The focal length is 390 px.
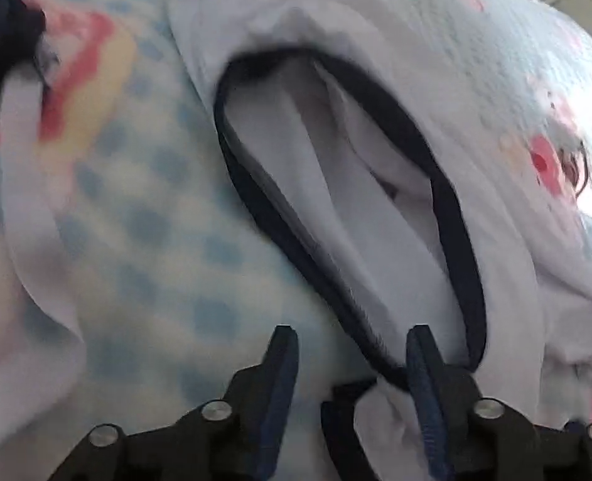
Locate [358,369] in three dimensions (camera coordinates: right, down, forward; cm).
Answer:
(2.5, 5.3, 15.2)

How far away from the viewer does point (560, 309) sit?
0.743 ft

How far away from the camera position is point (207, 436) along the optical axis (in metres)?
0.071

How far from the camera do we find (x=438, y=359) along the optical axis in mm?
95

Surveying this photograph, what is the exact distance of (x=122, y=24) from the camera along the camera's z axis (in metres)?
0.162

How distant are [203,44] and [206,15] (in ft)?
0.090

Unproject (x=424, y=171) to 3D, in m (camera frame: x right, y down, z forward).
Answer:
(0.058, -0.032, 0.168)

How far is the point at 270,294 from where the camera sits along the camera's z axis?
14.9cm

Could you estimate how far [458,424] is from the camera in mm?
71

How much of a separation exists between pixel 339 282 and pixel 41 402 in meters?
0.114

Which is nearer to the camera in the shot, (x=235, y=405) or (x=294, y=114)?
(x=235, y=405)

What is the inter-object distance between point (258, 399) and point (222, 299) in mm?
59

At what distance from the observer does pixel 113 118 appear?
0.463 ft

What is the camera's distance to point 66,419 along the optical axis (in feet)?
0.299

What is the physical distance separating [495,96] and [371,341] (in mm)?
440

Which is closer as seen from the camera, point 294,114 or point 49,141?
point 49,141

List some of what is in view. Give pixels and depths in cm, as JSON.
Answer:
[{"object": "blue-checked cartoon cover", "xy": [156, 198], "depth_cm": 14.1}]

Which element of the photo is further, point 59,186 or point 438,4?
point 438,4
